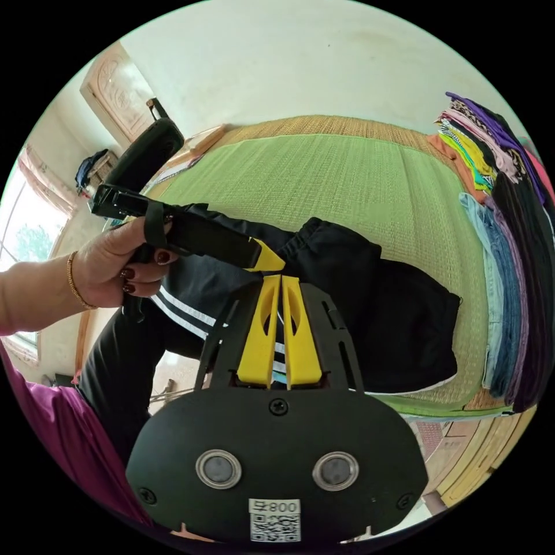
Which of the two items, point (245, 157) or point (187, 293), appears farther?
point (245, 157)

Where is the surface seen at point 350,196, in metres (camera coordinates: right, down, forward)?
(0.149, -0.183, 0.304)

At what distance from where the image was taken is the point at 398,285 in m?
0.21

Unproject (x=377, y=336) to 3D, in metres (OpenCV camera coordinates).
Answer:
(0.130, 0.072, 0.188)

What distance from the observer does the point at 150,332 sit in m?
0.34

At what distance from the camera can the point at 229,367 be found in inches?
2.40

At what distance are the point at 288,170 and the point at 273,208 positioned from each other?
0.521 ft

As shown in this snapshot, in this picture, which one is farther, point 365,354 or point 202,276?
point 202,276

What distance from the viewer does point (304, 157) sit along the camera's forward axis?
1.321ft

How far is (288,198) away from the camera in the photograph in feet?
1.13

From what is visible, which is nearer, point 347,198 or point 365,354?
point 365,354

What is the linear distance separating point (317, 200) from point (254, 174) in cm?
23.9

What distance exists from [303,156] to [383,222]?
328mm

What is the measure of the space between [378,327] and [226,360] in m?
0.20

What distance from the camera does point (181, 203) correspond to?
1.576 ft

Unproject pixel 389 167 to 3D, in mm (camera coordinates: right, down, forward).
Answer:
(293, -305, 312)

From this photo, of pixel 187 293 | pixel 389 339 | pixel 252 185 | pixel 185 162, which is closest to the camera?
pixel 389 339

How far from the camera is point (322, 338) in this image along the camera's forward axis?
0.07 metres

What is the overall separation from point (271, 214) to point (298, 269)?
0.17 metres

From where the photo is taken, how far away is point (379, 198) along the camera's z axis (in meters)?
0.28

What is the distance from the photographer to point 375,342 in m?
0.19

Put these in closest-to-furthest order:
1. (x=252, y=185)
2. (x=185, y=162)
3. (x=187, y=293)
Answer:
(x=187, y=293) < (x=252, y=185) < (x=185, y=162)

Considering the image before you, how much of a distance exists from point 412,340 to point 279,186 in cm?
41.9
